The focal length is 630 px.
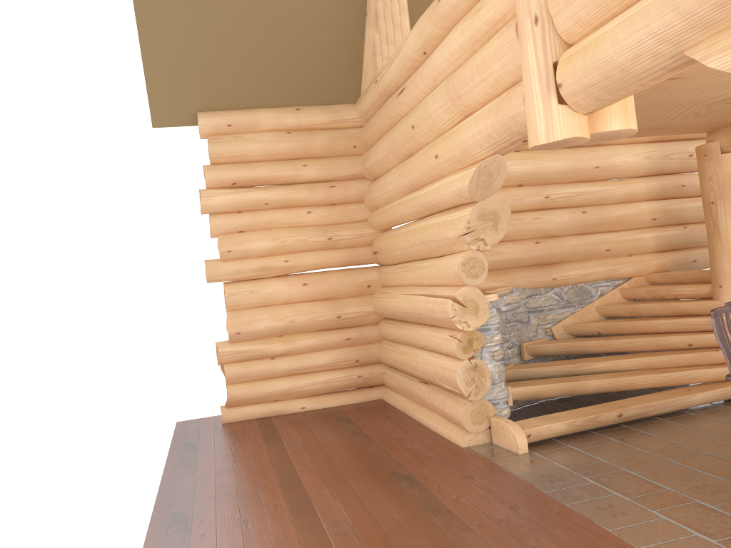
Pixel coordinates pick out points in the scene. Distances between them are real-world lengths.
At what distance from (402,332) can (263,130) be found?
3526 mm

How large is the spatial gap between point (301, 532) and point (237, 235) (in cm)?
511

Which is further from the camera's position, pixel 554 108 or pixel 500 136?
pixel 500 136

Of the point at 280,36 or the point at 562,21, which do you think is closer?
the point at 562,21

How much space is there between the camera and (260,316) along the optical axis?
8.96m

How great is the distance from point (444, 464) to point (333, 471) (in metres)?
1.07

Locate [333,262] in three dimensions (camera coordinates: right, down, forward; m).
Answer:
(-0.47, -0.17, 9.31)

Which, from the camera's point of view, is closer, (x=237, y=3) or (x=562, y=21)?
(x=562, y=21)

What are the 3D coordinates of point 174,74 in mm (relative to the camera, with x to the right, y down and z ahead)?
(-2557, -2672, 8478)

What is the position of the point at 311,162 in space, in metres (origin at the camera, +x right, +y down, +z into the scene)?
(-0.78, -1.62, 9.15)

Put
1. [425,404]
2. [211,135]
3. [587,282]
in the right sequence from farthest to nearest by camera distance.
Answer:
1. [211,135]
2. [587,282]
3. [425,404]

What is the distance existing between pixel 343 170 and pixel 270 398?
11.3 feet

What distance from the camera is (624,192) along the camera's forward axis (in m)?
8.27

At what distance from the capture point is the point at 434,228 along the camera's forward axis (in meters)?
6.85

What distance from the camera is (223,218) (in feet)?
29.2

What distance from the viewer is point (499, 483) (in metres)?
5.27

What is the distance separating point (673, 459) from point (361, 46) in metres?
6.50

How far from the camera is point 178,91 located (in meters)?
8.64

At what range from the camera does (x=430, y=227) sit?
6.98 m

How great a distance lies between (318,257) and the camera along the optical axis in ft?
30.3

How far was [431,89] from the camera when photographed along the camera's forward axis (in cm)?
666

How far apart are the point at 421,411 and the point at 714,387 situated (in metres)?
3.27

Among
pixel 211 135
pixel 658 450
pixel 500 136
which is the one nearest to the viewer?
pixel 500 136
